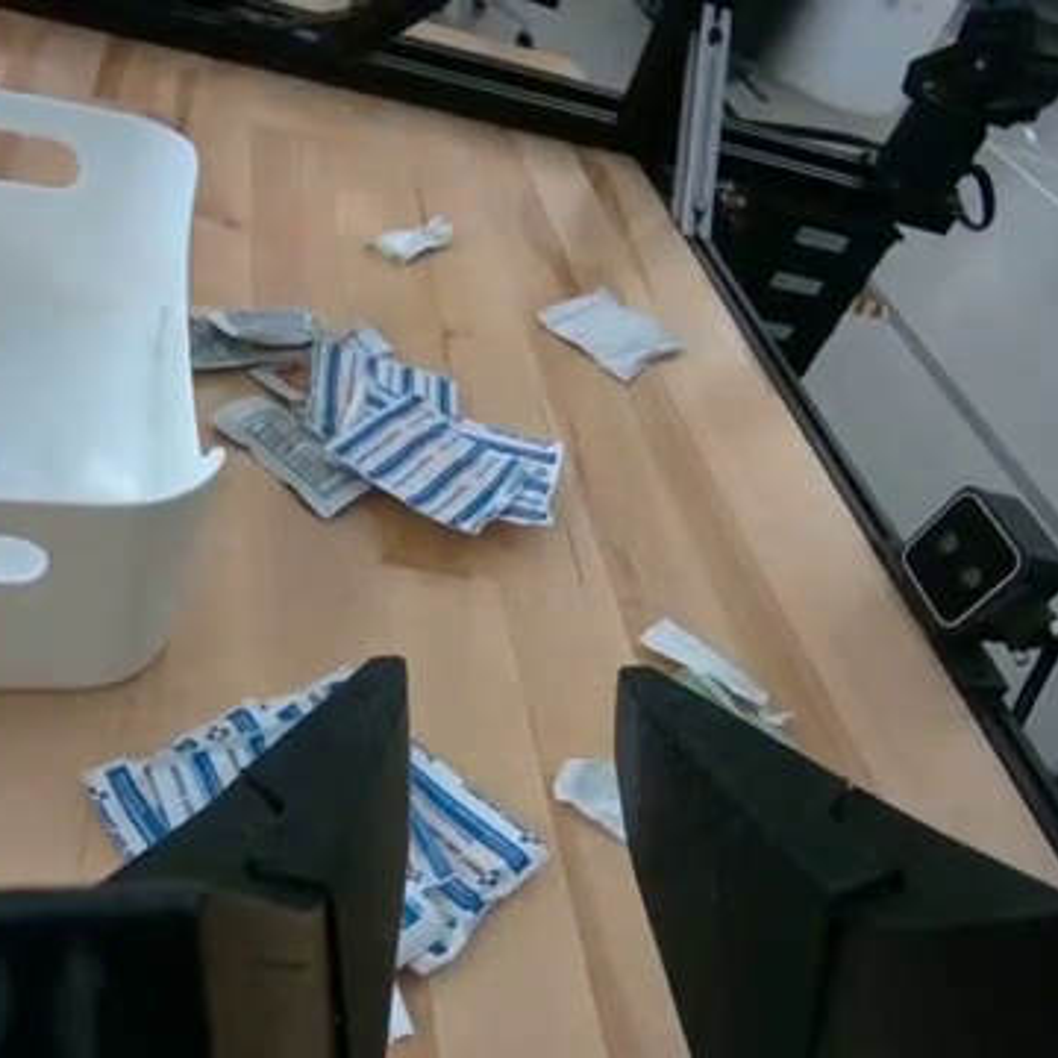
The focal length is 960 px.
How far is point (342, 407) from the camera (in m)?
0.37
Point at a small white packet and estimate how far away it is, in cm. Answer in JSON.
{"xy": [401, 245], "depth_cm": 48.8}
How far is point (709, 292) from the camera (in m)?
0.56
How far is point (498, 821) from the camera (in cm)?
26.7
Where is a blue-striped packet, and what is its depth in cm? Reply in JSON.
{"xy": [407, 451], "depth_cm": 36.0}
